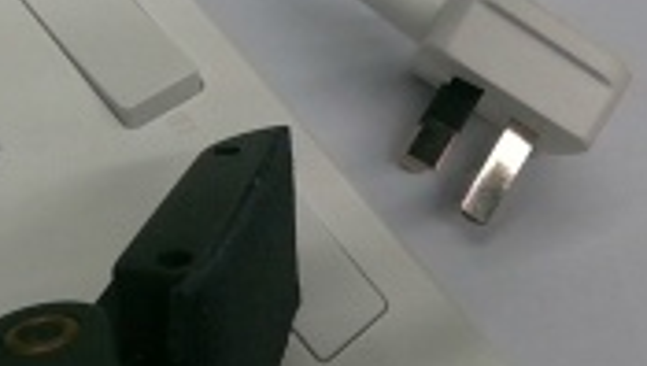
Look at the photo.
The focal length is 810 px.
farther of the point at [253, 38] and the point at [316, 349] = The point at [253, 38]
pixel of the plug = [515, 72]
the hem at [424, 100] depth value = Not in frame
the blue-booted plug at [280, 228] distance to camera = Can't see any blue-booted plug
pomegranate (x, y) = Can't see any pomegranate
